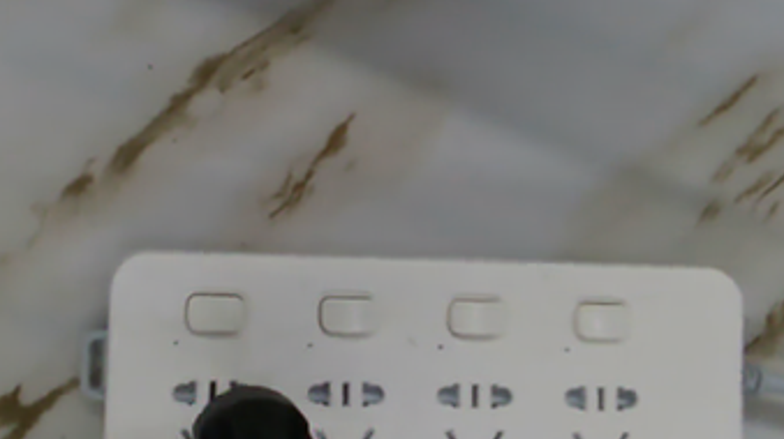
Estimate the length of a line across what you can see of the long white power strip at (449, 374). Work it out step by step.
Physical span ≈ 20.2 cm
Opposite edges: (106, 365), (740, 383)
Span in the image = √((740 - 106)² + (383 - 365)²) = 634 px
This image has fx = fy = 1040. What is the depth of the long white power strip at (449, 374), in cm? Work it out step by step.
Depth = focal length · physical span / span in the image = 1040 · 20.2 / 634 = 33.1 cm
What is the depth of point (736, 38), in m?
0.37
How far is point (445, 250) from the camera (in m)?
0.36
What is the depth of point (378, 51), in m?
0.36
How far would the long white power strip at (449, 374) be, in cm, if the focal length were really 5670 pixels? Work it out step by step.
Depth = focal length · physical span / span in the image = 5670 · 20.2 / 634 = 180.7 cm
